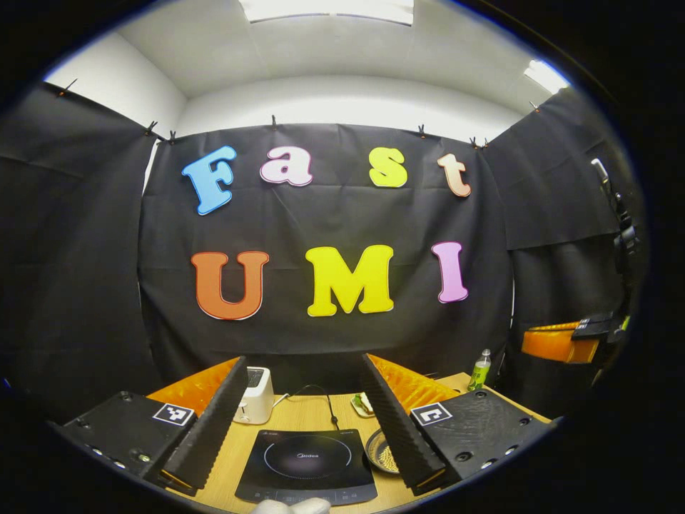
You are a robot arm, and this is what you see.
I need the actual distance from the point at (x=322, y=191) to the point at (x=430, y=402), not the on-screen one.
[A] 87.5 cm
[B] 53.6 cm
A
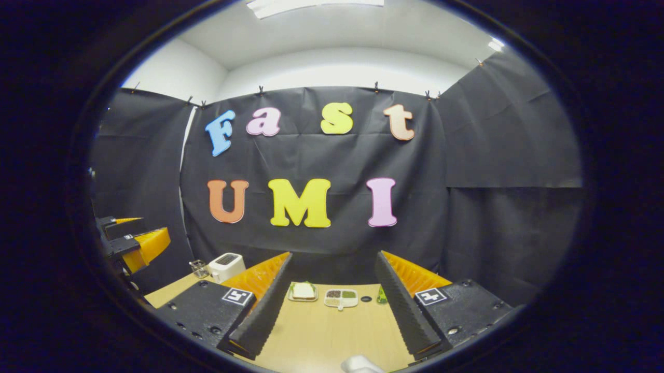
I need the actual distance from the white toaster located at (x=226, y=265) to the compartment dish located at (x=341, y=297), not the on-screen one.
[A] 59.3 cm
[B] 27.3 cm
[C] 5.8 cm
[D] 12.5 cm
A
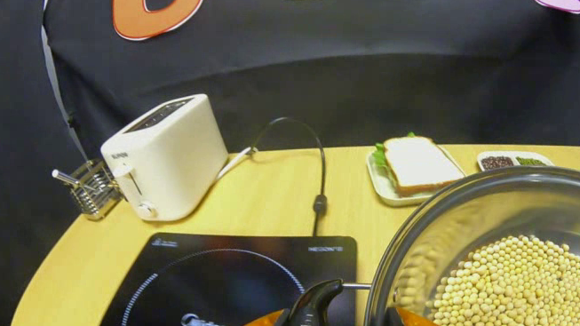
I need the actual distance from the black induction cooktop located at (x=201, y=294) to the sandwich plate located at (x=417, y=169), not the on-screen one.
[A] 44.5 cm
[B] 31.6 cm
B
